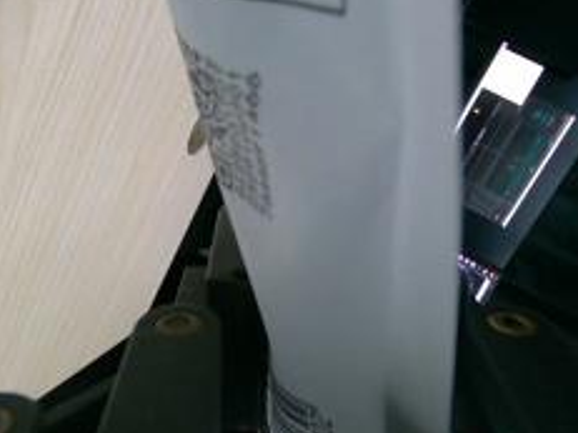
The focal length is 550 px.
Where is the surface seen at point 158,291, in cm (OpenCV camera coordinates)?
(-14.5, 8.3, 60.1)

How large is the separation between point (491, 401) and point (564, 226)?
162.3 cm

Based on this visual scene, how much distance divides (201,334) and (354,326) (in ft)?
0.067

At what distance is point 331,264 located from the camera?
0.065 metres

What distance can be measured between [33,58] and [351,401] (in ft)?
0.736

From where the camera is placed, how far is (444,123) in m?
0.052

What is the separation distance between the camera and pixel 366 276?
0.208 ft

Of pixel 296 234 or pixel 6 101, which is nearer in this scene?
pixel 296 234

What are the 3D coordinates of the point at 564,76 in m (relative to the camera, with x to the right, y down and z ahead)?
(0.604, -0.309, 1.209)

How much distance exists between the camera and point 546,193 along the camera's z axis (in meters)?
1.274

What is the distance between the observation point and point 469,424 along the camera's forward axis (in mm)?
72

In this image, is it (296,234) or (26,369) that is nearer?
(296,234)

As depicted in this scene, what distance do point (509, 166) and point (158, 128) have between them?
106.1 centimetres

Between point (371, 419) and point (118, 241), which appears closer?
point (371, 419)

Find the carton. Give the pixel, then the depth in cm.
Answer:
(326,156), 5.8 cm

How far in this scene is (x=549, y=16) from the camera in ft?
4.131

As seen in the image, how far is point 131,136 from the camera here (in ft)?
1.177

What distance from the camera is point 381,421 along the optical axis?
2.88 inches
